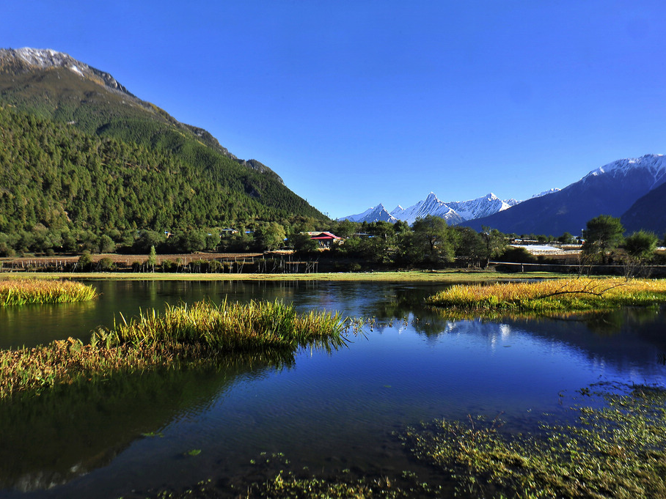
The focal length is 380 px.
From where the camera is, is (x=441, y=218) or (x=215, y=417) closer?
(x=215, y=417)

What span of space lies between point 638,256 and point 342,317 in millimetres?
55316

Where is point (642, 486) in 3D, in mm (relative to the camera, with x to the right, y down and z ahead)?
(4713, 3631, 5950)

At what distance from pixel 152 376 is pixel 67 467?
4.95 metres

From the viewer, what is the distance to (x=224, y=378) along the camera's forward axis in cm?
1182

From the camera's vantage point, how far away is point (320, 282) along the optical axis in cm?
5478

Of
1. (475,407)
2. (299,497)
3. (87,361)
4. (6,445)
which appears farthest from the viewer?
(87,361)

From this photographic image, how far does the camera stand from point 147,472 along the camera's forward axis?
21.8 feet

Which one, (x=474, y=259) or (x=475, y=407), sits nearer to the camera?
(x=475, y=407)

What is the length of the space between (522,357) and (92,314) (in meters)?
23.9

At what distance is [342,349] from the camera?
16.2 meters

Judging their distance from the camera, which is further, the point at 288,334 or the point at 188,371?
the point at 288,334

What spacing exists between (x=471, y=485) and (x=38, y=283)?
3527 centimetres

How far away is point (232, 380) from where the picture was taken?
11639mm

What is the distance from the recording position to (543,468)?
257 inches

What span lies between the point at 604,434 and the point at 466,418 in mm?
2622

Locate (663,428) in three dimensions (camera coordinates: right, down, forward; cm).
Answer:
(691, 375, 817)

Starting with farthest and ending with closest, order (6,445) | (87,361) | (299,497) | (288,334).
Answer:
(288,334)
(87,361)
(6,445)
(299,497)

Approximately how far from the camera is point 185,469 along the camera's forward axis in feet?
22.1

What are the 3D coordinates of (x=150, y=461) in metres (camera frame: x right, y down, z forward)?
(-3.36, 3.91, 7.03)

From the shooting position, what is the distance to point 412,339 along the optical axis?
17.8 metres

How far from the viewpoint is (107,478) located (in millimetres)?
6500

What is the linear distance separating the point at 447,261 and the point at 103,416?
70078mm
